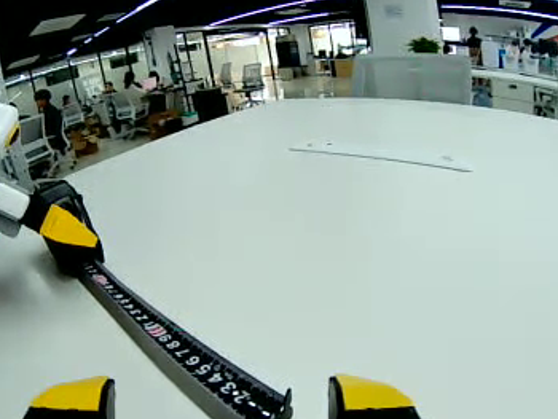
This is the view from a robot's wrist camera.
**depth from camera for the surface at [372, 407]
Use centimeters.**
roughly 8.2 cm

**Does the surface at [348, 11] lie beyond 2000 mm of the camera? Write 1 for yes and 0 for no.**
1

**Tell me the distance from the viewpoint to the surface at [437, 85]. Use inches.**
roughly 36.9 in

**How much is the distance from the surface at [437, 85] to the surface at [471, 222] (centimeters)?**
roughly 83.1 cm

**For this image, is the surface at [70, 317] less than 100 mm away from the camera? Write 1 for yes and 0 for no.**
0

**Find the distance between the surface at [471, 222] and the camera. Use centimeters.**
roughly 28.8 cm

